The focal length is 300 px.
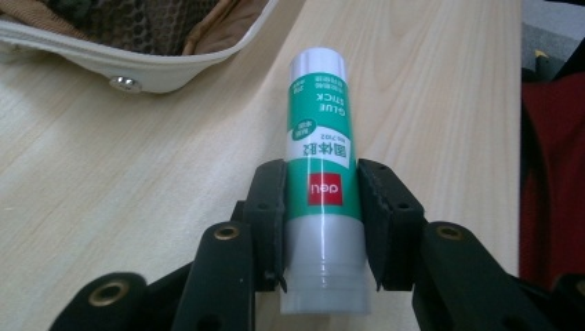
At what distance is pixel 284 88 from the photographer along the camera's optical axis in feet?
0.486

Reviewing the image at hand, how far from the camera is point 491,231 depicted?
128 millimetres

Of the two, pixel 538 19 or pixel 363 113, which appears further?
pixel 538 19

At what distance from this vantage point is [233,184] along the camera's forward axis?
12.3 centimetres

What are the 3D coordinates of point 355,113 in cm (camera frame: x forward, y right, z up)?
(14.7, 3.1, 2.5)

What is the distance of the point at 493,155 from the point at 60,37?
183mm

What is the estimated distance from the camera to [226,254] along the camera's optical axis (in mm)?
63

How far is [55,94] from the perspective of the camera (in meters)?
0.130

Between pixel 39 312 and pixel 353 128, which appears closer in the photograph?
pixel 39 312

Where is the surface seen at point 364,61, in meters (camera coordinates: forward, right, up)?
(0.163, 0.039, 0.057)

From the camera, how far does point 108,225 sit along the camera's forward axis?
4.32 inches

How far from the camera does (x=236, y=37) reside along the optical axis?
0.424 ft

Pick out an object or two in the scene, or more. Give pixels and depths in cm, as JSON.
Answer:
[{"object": "metal snap", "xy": [126, 83], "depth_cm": 11.1}]

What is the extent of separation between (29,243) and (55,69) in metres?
0.079

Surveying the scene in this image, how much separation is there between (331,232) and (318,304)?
1.8 cm

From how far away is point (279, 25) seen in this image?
0.548ft

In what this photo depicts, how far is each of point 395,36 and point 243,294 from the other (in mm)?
171

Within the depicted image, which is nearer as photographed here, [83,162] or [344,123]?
[344,123]
